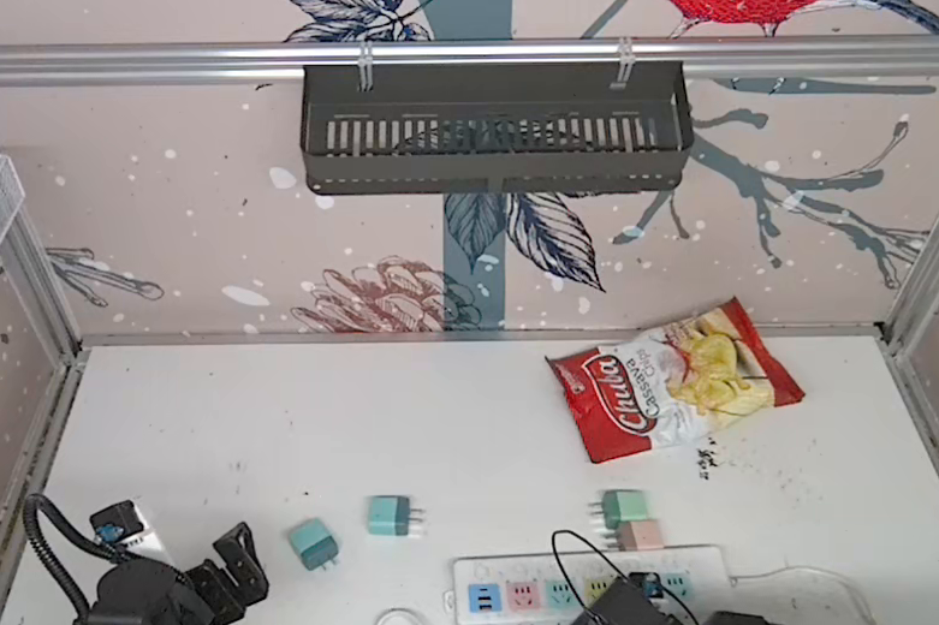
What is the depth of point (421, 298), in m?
1.236
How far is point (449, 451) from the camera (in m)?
1.100
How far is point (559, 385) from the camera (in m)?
1.161
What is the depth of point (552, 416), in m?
1.143
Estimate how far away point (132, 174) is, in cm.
108.4
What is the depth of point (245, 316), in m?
1.256
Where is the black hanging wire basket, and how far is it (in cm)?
(368, 130), 95.6 cm
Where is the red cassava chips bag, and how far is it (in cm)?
(655, 387), 112.2 cm
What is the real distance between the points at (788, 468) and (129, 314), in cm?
92.0
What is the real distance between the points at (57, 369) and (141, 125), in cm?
41.4
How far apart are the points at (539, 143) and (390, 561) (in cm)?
53.5
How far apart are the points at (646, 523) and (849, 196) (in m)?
0.497
